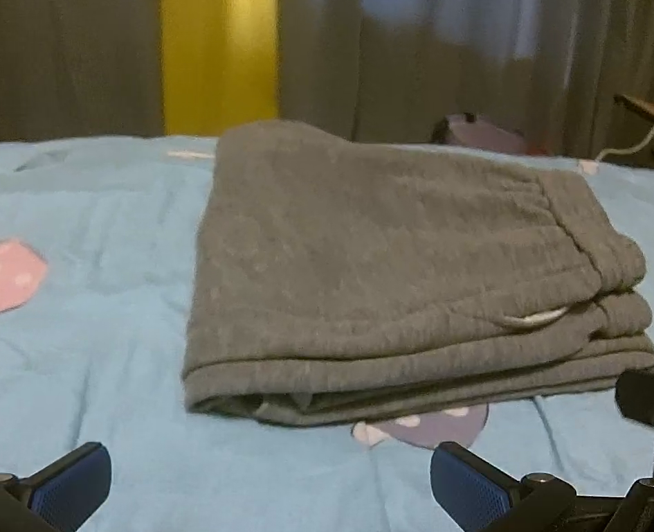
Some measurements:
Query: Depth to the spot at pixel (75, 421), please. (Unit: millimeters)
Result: roughly 253 millimeters
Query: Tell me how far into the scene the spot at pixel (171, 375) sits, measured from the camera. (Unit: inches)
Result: roughly 11.5 inches
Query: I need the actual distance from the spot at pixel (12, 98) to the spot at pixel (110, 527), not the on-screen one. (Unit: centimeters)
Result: roughly 120.9 centimeters
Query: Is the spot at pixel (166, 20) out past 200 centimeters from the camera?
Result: no
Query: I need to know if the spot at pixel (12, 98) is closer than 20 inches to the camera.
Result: no
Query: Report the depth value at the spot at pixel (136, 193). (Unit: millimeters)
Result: roughly 464 millimeters
